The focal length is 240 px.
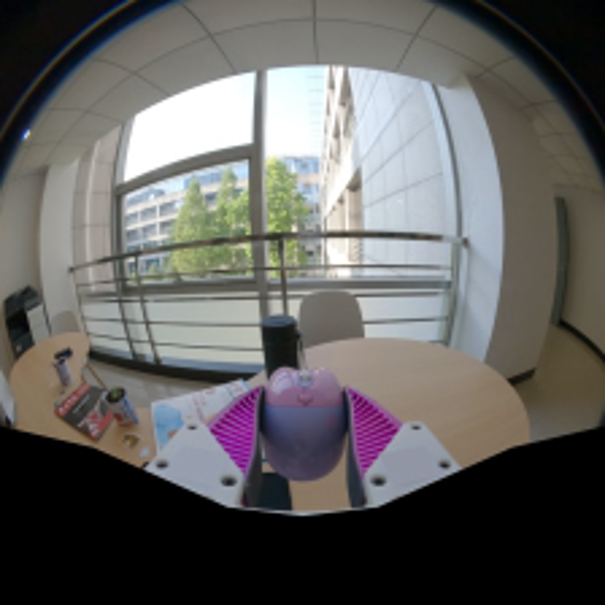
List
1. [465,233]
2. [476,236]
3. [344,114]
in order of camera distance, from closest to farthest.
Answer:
[476,236] < [465,233] < [344,114]

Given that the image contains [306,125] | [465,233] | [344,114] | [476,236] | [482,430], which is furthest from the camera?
[344,114]

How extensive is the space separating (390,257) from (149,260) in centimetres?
195.2

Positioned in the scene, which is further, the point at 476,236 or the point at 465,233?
the point at 465,233

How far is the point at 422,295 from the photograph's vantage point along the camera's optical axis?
161.8 centimetres

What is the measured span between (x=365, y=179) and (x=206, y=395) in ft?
7.681

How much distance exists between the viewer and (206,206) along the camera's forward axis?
5.298ft

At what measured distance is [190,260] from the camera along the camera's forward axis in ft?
5.588

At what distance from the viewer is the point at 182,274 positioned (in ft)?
5.621

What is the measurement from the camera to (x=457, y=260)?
1511 mm

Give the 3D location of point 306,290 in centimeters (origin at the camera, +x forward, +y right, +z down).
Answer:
(171.3, 2.7, -8.3)

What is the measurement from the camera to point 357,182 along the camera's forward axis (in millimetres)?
2124

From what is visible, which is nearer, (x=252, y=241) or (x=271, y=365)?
(x=271, y=365)

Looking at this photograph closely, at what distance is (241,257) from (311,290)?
0.572 m

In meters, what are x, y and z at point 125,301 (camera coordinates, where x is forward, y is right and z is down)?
(1.806, -1.714, -0.006)

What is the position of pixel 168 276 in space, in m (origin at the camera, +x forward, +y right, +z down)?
(1.729, -1.110, -0.206)

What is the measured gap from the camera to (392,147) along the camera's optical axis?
200.8 centimetres

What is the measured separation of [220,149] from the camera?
147.7 cm

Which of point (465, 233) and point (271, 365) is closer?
point (271, 365)

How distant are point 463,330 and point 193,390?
220.3cm

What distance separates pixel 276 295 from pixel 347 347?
955mm

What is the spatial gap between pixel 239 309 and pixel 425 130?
240.1cm

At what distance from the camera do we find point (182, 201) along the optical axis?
1611mm
